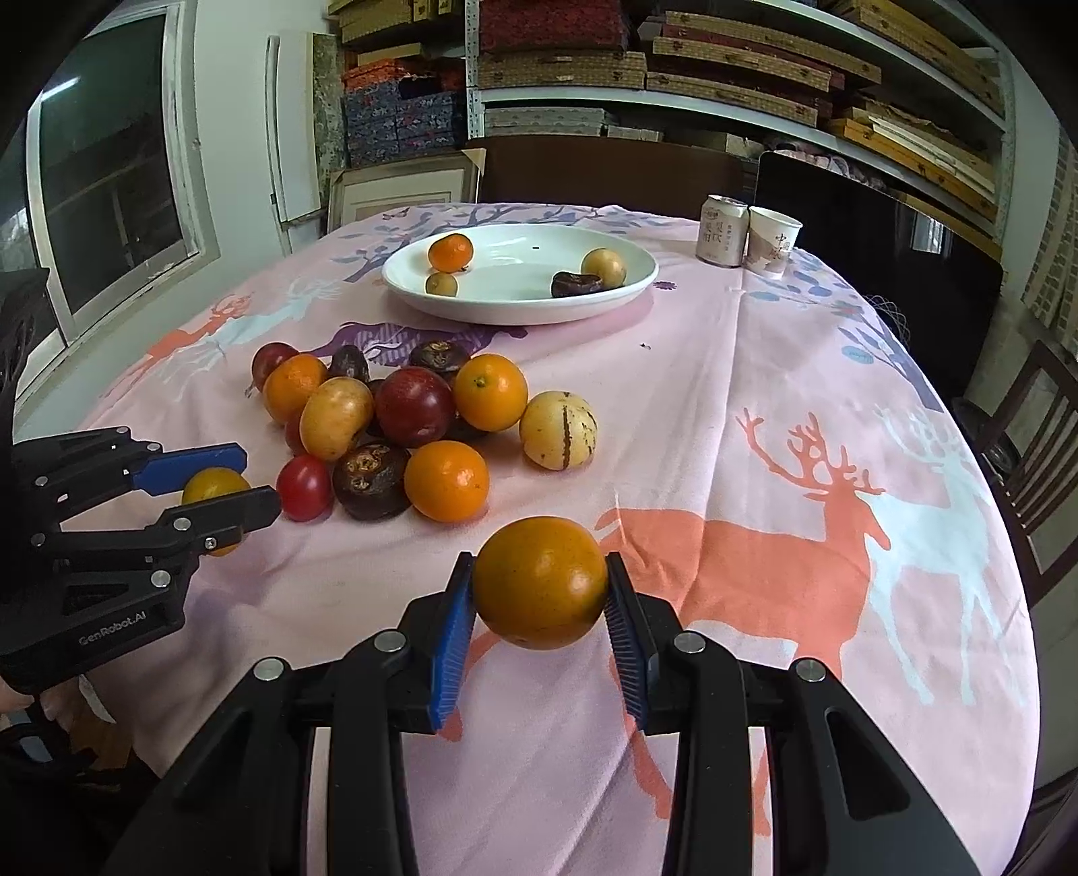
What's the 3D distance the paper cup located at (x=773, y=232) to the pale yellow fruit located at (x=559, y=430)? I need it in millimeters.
I'd say 427 mm.
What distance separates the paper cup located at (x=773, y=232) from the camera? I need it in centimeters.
Close to 39.1 cm.
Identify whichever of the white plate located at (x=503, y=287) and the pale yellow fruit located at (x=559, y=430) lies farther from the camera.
That's the white plate.
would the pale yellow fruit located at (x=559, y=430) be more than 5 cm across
no
